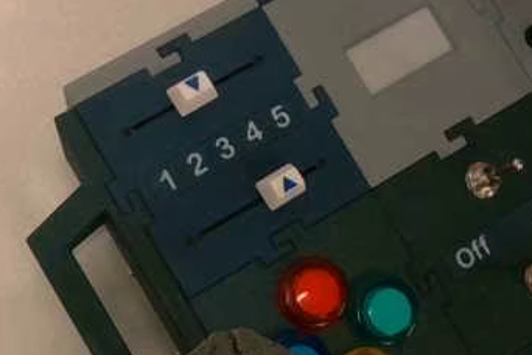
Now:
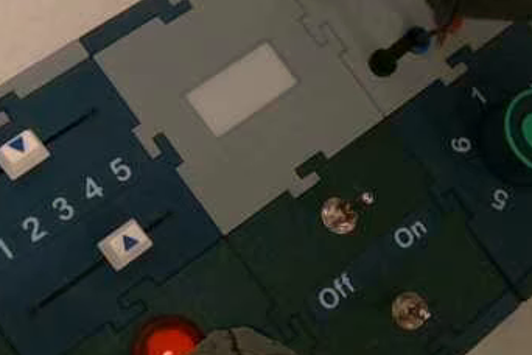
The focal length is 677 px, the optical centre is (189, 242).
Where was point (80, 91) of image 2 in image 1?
[245, 39]
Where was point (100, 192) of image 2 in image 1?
[260, 135]
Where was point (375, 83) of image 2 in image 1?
[529, 55]
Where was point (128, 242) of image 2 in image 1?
[287, 183]
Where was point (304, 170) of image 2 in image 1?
[452, 133]
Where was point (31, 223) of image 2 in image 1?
[195, 158]
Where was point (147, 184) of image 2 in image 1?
[303, 132]
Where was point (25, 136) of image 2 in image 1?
[200, 75]
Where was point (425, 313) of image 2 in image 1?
out of view
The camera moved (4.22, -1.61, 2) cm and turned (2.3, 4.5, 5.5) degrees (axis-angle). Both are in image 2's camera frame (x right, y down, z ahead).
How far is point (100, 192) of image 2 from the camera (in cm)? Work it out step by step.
Same point in image 1: (260, 135)
Lens distortion: small
Without the rotation = (260, 135) rotated by (-2.3, -4.5, -5.5) degrees = (197, 159)
Disparity in x = 197 − 100 = 97 px
Pixels from centre = 197 − 189 = 8 px
Depth = (focal length × move right − pixels from centre × move ahead) ÷ disparity = (677 × 4.22 − 8 × 2) ÷ 97 = (2856.94 − 16) ÷ 97 = 2840.94 ÷ 97 = 29.3 cm
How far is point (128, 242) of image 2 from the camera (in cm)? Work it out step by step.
Same point in image 1: (287, 183)
Lens distortion: small
Without the rotation = (287, 183) rotated by (-2.3, -4.5, -5.5) degrees = (228, 204)
Disparity in x = 228 − 128 = 100 px
Pixels from centre = 228 − 189 = 39 px
Depth = (focal length × move right − pixels from centre × move ahead) ÷ disparity = (677 × 4.22 − 39 × 2) ÷ 100 = (2856.94 − 78) ÷ 100 = 2778.94 ÷ 100 = 27.8 cm
